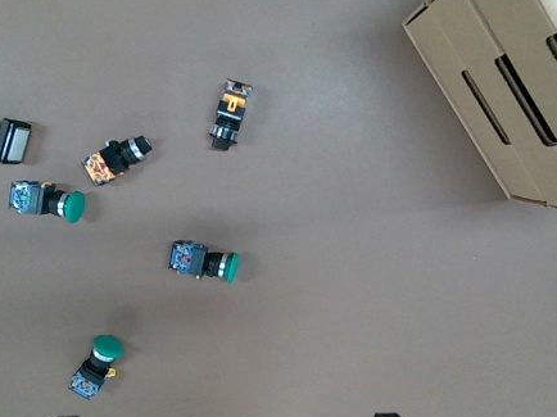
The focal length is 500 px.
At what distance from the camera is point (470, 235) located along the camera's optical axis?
0.607 meters

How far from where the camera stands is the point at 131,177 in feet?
1.945

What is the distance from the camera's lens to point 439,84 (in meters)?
0.579

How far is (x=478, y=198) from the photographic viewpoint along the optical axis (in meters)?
0.601

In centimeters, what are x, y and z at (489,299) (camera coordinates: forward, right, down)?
(61.9, 26.2, 11.4)

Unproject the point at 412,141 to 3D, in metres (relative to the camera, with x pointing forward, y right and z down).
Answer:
(0.592, 0.156, -0.077)

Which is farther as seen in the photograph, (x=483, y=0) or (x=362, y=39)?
(x=362, y=39)

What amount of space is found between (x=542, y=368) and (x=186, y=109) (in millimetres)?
551

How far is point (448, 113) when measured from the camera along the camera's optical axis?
58.8 cm

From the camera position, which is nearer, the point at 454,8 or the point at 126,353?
the point at 454,8

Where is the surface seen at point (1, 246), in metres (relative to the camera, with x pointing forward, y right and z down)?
(0.602, -0.345, 0.048)

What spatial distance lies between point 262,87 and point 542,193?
0.318 metres

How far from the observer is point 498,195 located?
60.1cm

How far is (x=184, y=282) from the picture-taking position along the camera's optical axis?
0.611 m

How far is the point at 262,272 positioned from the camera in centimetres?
61.1

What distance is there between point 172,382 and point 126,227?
0.211 metres

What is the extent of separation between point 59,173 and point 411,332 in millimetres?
476

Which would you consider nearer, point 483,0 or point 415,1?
point 483,0

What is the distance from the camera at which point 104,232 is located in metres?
0.601

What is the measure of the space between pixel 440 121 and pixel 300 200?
0.609 feet

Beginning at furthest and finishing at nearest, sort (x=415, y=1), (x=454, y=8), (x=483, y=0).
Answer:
1. (x=415, y=1)
2. (x=454, y=8)
3. (x=483, y=0)

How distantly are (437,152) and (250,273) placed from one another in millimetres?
265

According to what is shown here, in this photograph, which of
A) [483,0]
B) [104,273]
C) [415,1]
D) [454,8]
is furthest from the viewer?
[104,273]
